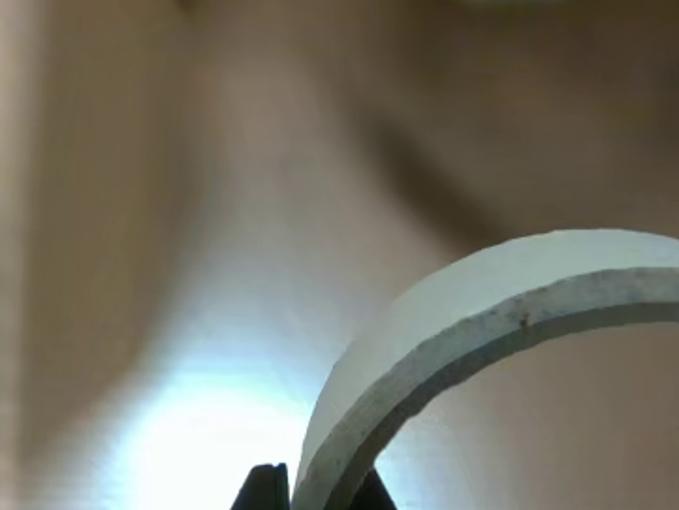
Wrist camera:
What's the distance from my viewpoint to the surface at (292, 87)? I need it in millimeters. 213 mm.
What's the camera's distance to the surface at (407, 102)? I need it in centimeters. It's 21.3 cm away.
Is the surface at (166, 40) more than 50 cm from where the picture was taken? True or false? false
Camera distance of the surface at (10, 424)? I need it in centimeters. Maybe 22.3 cm.
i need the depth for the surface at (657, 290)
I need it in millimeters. Depth: 71 mm.
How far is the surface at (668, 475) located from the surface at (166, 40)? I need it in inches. 9.3 in or so.
